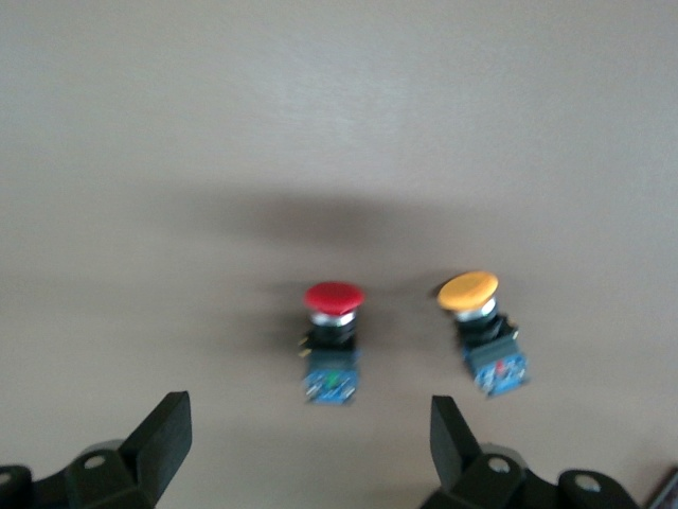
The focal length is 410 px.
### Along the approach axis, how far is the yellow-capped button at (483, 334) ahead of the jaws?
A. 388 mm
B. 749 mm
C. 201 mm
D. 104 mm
D

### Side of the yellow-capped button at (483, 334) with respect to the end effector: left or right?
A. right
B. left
A

